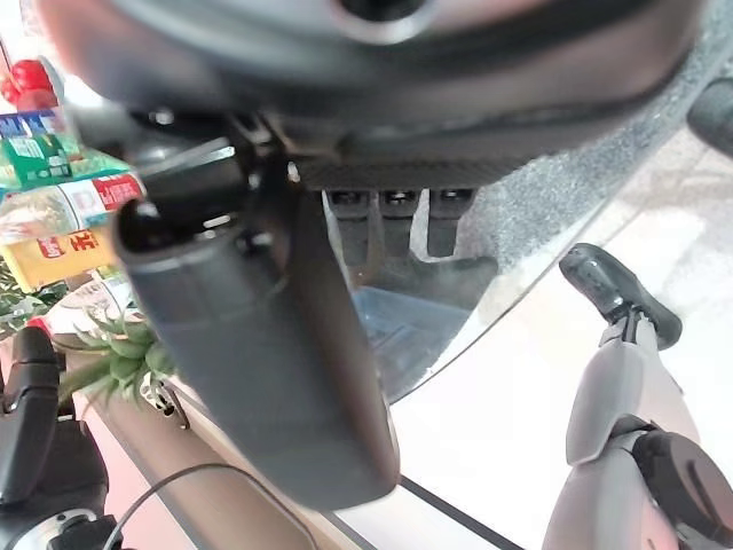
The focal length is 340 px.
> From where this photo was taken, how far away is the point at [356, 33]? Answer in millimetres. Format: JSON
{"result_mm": 40}
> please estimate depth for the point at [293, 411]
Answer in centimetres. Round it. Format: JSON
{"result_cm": 7}
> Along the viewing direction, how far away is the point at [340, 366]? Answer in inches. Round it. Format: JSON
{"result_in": 3}
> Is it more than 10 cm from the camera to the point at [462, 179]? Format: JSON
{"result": false}
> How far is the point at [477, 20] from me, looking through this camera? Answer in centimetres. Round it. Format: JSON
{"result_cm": 4}
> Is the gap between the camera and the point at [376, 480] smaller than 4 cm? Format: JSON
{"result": false}
